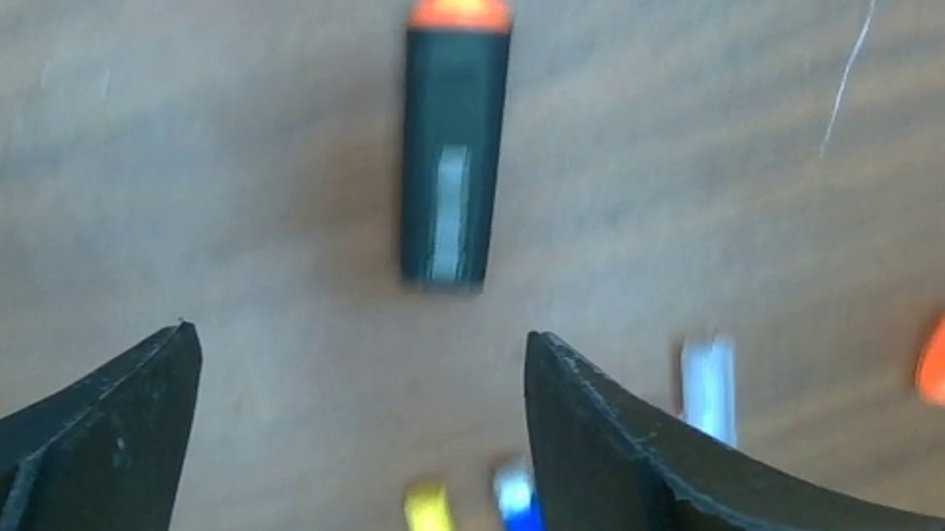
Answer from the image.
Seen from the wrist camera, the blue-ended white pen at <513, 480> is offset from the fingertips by 4.2 cm to the right.
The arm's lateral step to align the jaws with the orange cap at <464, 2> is 2.5 cm to the right.
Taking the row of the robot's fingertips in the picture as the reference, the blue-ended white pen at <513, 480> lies below it.
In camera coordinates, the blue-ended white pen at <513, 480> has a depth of 22.8 cm.
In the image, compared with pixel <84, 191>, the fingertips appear lower.
